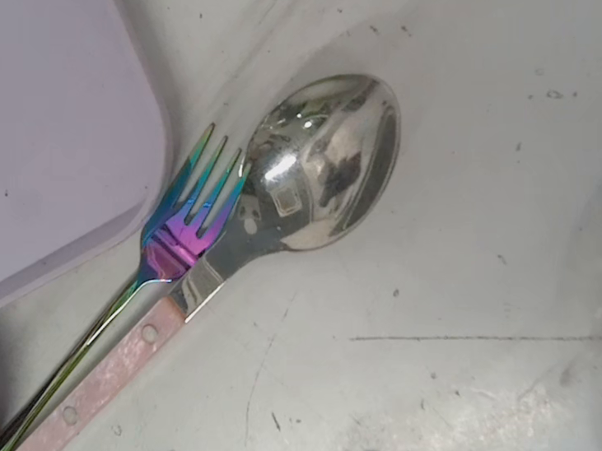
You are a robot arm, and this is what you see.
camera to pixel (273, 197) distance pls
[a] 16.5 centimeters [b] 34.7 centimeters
a
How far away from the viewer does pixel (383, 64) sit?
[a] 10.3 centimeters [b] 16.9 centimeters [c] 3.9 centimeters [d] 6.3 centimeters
b
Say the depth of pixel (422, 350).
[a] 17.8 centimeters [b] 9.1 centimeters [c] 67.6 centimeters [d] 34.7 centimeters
a
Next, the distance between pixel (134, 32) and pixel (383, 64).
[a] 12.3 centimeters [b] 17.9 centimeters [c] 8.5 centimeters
c
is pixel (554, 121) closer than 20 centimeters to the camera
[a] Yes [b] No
a
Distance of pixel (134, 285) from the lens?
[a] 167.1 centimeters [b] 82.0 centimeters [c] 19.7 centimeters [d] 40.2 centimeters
c
